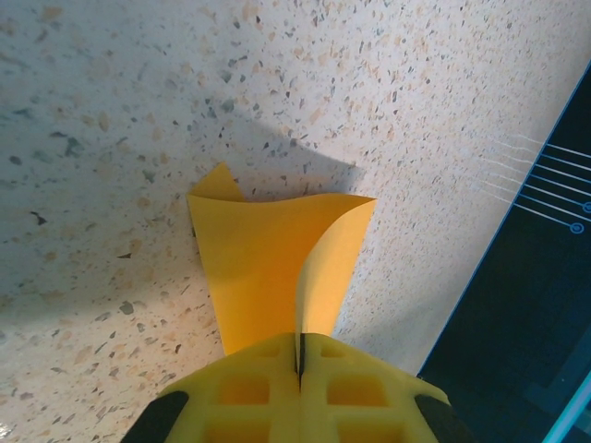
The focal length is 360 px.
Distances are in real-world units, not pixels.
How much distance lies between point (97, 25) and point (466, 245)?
43.1 centimetres

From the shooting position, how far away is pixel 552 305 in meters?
0.586

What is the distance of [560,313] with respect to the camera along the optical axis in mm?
581

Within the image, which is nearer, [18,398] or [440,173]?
[18,398]

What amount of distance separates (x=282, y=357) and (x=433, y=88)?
148 mm

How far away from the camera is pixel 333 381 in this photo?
7.0 cm

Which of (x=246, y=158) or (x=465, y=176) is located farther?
(x=465, y=176)

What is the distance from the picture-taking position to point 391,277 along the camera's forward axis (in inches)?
9.96

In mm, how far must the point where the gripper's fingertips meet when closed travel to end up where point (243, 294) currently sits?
32

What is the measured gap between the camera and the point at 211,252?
0.340ft

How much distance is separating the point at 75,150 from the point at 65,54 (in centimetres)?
1.7

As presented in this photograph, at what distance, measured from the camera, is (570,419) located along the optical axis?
569 mm

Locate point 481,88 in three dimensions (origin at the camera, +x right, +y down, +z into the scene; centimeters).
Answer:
(11.5, -8.2, 22.0)

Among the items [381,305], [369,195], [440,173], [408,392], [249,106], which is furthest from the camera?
[381,305]

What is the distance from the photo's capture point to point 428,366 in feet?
2.222

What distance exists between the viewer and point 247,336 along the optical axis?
0.125m

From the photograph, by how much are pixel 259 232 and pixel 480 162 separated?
0.836 ft

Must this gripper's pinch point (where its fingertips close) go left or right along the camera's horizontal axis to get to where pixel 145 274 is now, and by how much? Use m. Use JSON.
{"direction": "left", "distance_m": 0.040}

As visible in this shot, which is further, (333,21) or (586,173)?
(586,173)

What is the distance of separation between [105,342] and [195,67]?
0.238 feet

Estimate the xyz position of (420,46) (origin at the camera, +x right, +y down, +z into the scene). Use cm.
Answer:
(5.1, -7.1, 14.5)

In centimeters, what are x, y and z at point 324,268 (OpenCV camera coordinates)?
(1.1, 1.8, 14.0)

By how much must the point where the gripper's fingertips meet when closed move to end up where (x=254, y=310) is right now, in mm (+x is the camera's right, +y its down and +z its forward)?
(-15, -4, 28)

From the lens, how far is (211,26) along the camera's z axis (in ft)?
0.252

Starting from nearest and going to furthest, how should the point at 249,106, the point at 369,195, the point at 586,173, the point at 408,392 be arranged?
the point at 408,392
the point at 249,106
the point at 369,195
the point at 586,173

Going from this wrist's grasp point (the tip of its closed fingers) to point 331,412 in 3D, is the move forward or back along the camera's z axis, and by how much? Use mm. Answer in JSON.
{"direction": "back", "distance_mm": 35}
